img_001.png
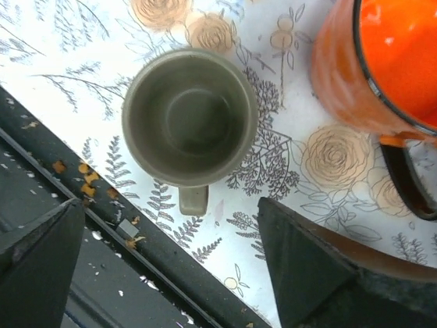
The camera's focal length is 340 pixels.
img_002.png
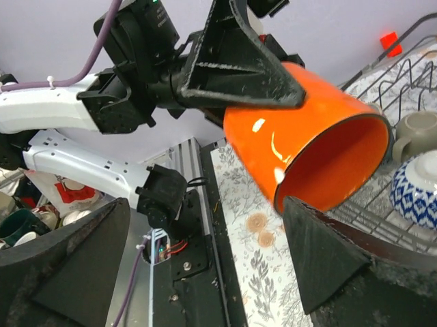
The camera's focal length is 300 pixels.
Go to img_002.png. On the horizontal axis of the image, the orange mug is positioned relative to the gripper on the right.
